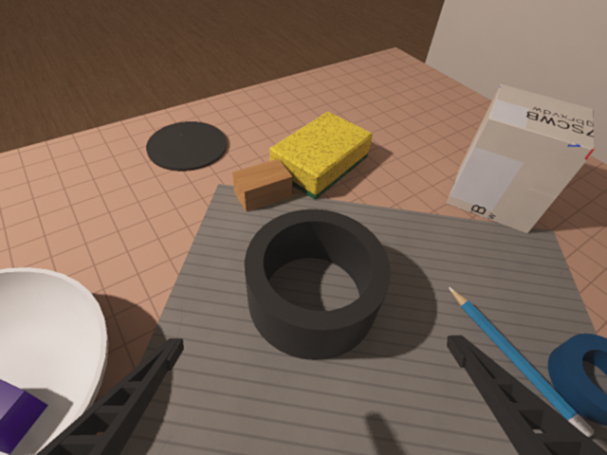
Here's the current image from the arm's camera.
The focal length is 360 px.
The distance separating the box at pixel (523, 157) and the pencil at pixel (524, 366) is roughly 16.5 cm.
Of the pencil at pixel (524, 366) and the point at (248, 187), the more distant from the viewpoint is the point at (248, 187).
The camera sees the point at (185, 444) at a depth of 21.8 cm.
The vector from the sponge at pixel (321, 153) to the block at pixel (262, 184) has a length of 7.1 cm.
